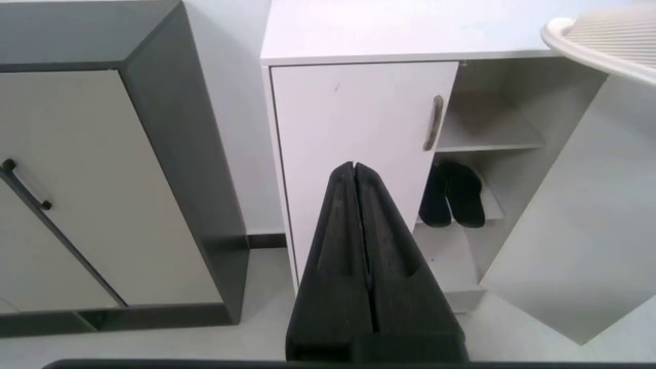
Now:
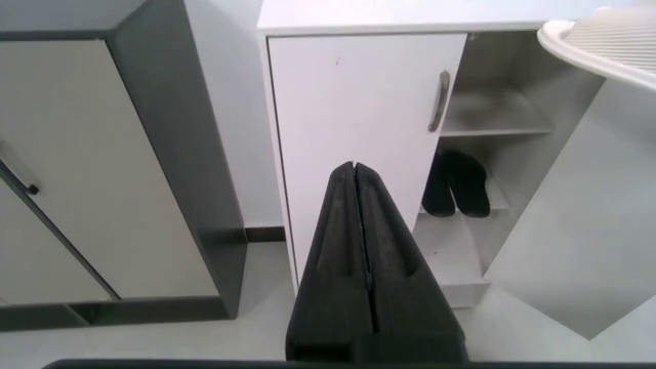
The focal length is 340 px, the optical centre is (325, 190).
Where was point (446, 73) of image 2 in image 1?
[439, 97]
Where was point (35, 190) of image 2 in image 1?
[48, 205]
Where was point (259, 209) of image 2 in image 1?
[261, 217]
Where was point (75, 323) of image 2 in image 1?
[83, 329]
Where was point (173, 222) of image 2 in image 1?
[179, 234]
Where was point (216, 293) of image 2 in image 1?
[220, 299]
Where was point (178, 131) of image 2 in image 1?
[184, 148]
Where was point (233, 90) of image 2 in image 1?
[236, 104]
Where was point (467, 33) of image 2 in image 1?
[459, 61]
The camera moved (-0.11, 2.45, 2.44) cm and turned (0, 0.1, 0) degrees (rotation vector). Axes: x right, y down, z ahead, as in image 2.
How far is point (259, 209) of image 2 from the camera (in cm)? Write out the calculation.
Match in image 1: (261, 217)
Lens distortion: small
Without the rotation = (261, 217) rotated by (0, -0.1, 0) degrees = (260, 217)
Shift in y = 217 − 209 = 8 px, too small to triangulate
Depth ≈ 102.6 cm
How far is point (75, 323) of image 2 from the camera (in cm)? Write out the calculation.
Match in image 1: (83, 329)
Lens distortion: small
Without the rotation = (83, 329) rotated by (0, -0.1, 0) degrees = (82, 329)
Shift in x = 82 − 75 = 7 px, too small to triangulate
Depth ≈ 92.7 cm
